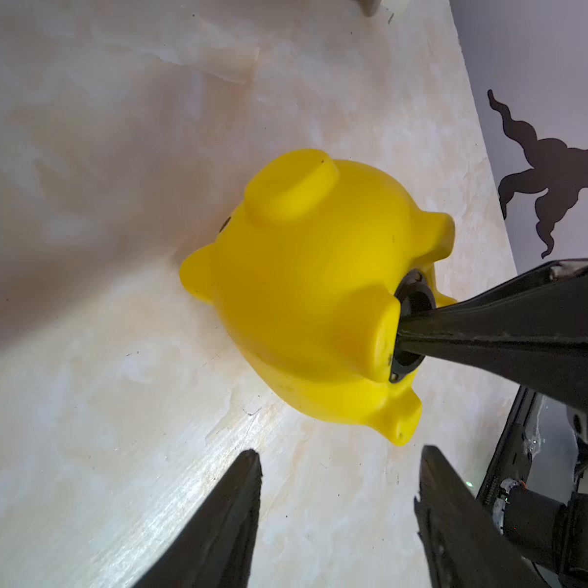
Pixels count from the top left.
Prompt: Am I, at my fingertips, closer than 3.8 inches to the yellow pig at (309, 285)? True or false?
Response: True.

